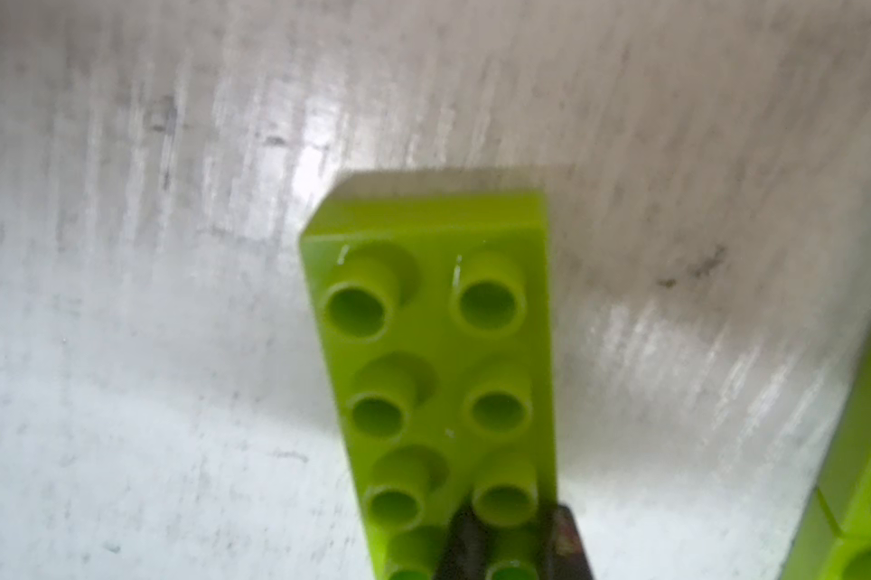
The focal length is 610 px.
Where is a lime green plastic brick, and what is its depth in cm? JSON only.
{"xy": [424, 272], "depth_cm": 7.9}
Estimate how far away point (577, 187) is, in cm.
8.6
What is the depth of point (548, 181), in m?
0.086
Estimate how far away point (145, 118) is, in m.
0.081
